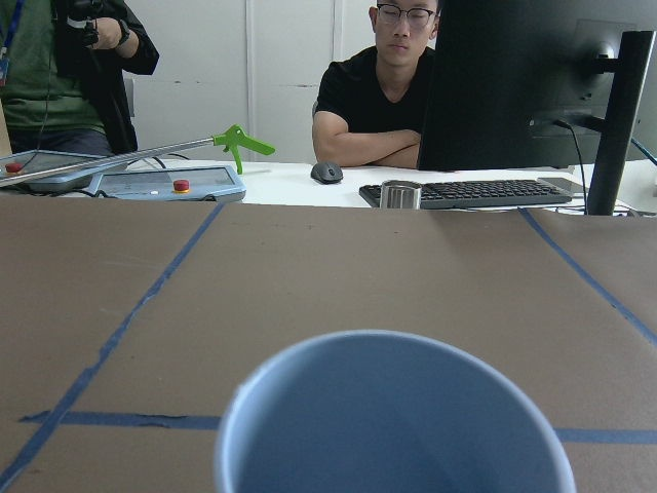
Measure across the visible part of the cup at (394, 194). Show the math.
True span ≈ 5.5 cm
Edges: (381, 194), (420, 194)
Span in the image = 420 - 381 = 39 px
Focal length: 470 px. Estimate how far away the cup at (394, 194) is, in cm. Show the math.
Depth = focal length · true span / span in the image = 470 · 5.5 / 39 = 66.3 cm
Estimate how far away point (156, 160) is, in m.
1.21
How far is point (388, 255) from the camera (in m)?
0.50
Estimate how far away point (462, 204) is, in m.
0.97
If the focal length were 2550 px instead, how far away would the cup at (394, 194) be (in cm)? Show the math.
Depth = focal length · true span / span in the image = 2550 · 5.5 / 39 = 359.6 cm
